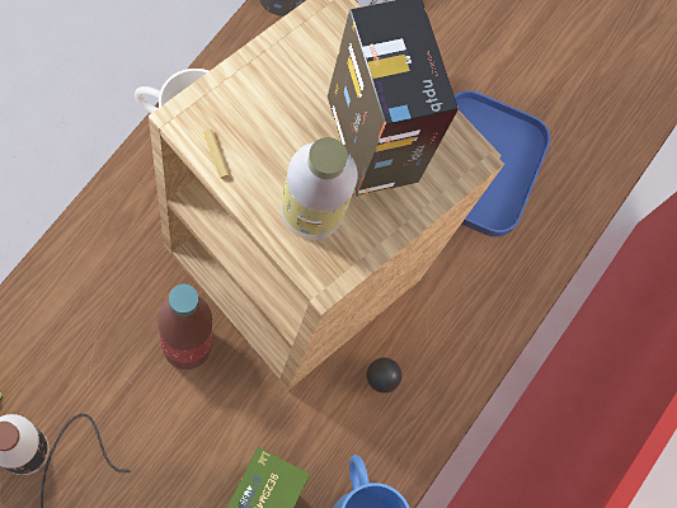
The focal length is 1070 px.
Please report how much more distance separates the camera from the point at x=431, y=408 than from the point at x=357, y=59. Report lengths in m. 0.47
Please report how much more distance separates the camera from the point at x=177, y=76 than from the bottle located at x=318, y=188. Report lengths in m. 0.46
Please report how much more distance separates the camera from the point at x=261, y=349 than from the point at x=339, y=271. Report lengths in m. 0.36
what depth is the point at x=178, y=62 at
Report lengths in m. 2.28
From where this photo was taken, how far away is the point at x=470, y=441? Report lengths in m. 2.12
